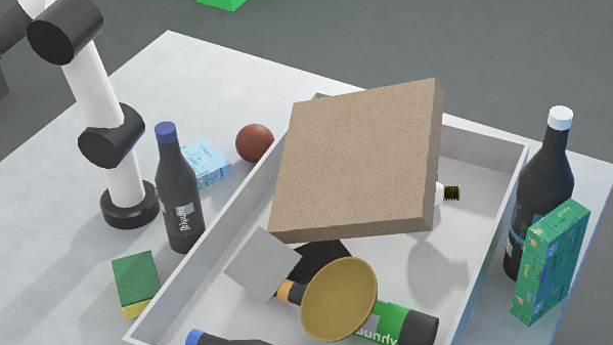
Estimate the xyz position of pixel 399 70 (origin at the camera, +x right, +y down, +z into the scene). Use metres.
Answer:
(0.326, -0.358, 2.767)

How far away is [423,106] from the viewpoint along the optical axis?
1.166 m

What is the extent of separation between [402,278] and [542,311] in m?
0.212

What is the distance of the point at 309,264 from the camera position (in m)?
1.223

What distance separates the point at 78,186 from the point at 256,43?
5.320 feet

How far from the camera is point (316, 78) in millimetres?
1607

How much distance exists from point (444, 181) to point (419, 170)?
265mm

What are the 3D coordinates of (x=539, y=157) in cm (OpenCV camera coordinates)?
(31.5, -2.1, 105.6)

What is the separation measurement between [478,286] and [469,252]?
9.5cm

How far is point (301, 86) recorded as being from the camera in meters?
1.589

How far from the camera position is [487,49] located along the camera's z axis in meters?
2.843

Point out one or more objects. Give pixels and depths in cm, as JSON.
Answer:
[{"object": "box", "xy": [549, 261], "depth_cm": 104.4}, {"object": "bottle", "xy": [540, 186], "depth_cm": 106.1}, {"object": "sponge", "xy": [136, 282], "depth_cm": 118.2}]

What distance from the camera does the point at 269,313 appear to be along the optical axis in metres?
1.167

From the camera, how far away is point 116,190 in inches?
50.31

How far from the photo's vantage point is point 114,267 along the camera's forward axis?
1.205 m
